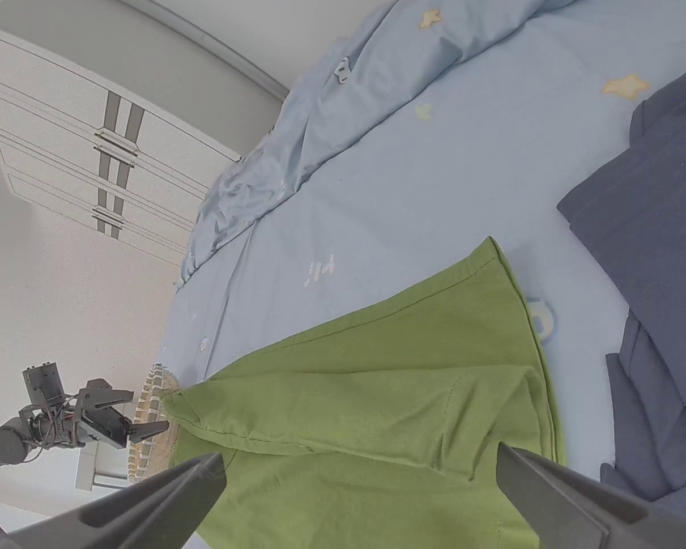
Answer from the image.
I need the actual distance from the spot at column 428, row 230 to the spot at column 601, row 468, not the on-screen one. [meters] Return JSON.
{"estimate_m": 0.199}
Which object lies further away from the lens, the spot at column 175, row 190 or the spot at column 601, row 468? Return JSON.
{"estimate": "spot at column 175, row 190"}
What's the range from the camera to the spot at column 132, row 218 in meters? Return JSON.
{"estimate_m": 1.766}
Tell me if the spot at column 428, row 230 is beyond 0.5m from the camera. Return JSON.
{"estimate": false}
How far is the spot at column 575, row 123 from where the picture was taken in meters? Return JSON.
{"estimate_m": 0.168}
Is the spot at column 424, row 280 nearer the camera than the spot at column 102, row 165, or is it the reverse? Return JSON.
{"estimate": "spot at column 424, row 280"}
